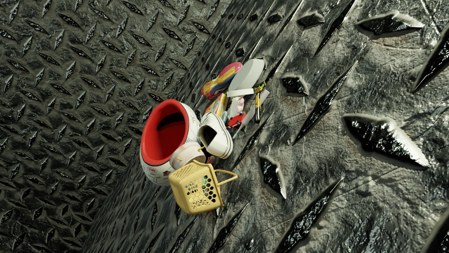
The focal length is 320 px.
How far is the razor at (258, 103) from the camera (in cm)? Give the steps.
Edge pixels: (263, 81), (257, 123)
Physical size across the view ≈ 13.1 cm
Size in pixels = sqrt((263 - 257)^2 + (123 - 81)^2) = 42 px
Depth = focal length * physical size / size in pixels = 320 * 13.1 / 42 = 99.8 cm
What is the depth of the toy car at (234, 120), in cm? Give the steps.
Edge pixels: (226, 123), (245, 115)
Physical size across the view ≈ 6.9 cm
Size in pixels = sqrt((245 - 226)^2 + (123 - 115)^2) = 21 px
Depth = focal length * physical size / size in pixels = 320 * 6.9 / 21 = 105.1 cm
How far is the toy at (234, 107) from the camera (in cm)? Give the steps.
Edge pixels: (243, 96), (228, 118)
Physical size across the view ≈ 9.4 cm
Size in pixels = sqrt((243 - 228)^2 + (118 - 96)^2) = 27 px
Depth = focal length * physical size / size in pixels = 320 * 9.4 / 27 = 111.4 cm
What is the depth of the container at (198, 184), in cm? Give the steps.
Edge pixels: (168, 177), (237, 177)
Physical size across the view ≈ 20.1 cm
Size in pixels = 237 - 168 = 69 px
Depth = focal length * physical size / size in pixels = 320 * 20.1 / 69 = 93.2 cm
